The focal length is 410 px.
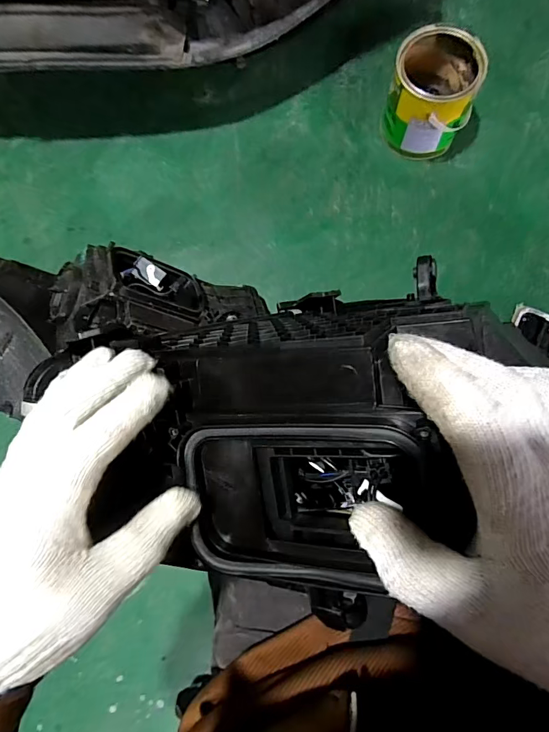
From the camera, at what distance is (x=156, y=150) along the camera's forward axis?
90.2cm

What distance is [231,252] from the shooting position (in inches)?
33.53

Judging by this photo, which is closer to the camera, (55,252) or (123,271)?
(123,271)

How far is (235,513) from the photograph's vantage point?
0.268 meters

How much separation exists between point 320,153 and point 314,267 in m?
0.255

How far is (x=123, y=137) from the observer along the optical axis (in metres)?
0.910

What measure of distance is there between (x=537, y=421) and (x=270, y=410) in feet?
0.439

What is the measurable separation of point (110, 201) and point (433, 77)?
72.8 centimetres

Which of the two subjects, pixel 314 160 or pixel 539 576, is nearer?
pixel 539 576

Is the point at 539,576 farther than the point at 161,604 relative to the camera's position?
No

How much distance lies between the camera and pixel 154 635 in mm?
729

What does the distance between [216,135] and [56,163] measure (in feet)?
1.185

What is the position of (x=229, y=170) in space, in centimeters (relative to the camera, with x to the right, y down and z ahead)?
(-9.7, -42.1, 88.5)

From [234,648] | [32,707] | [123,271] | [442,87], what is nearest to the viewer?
[234,648]

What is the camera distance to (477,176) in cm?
84.8

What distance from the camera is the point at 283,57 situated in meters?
0.901

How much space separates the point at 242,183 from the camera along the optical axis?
878mm

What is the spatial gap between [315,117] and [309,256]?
0.312 m

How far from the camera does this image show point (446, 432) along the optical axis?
0.176 meters

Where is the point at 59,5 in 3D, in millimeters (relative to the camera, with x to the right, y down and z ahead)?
(-365, -612, 698)

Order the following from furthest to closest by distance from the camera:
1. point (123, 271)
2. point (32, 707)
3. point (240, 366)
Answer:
1. point (32, 707)
2. point (123, 271)
3. point (240, 366)

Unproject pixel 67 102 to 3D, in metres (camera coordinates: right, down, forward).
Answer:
(-0.465, -0.592, 0.924)

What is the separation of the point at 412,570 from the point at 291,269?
725 millimetres
